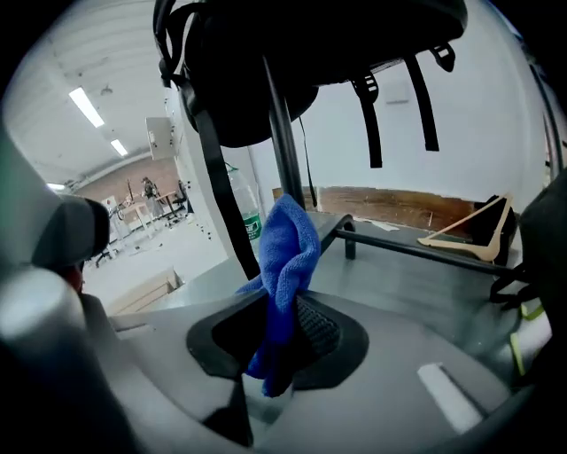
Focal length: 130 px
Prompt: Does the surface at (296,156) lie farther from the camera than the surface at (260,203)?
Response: no

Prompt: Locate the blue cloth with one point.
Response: (289,248)

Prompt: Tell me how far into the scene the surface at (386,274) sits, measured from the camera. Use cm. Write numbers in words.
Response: twenty-nine centimetres

